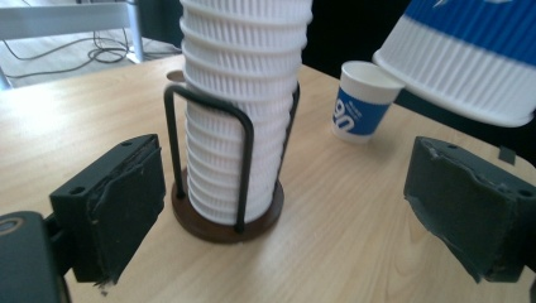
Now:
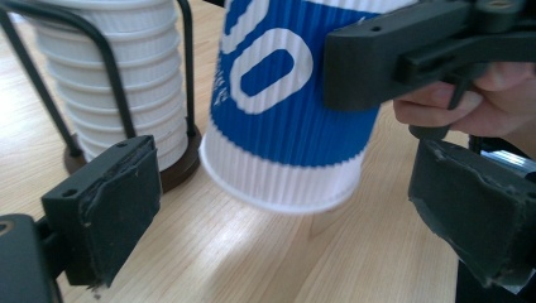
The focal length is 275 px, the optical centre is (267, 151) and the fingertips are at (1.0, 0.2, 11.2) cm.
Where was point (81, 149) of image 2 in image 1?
[185, 192]
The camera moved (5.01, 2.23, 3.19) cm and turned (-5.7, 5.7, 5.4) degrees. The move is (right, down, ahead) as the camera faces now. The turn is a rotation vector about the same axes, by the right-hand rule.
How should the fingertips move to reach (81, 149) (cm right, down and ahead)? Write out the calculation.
Match in image 1: (185, 192)
Lens distortion: small
Corrected for the turn = (185, 192) rotated by (5.7, -5.7, -5.4) degrees = (158, 174)
Disparity in x = 158 - 81 = 77 px
Pixels from centre = 158 - 267 = -109 px
Depth = (focal length * move right - pixels from centre * move ahead) / disparity = (275 * 5.01 - (-109) * 3.19) / 77 = (1377.75 - (-347.71)) / 77 = 1725.46 / 77 = 22.4 cm
Right of the camera ~ -15.3 cm
Down from the camera ~ -0.2 cm
Offset = (right, down, depth) - fingertips = (-15.3, -0.2, 22.4) - (1.0, 0.2, 11.2) = (-16.3, -0.4, 11.2) cm
Would closing now pinch that exact spot? no
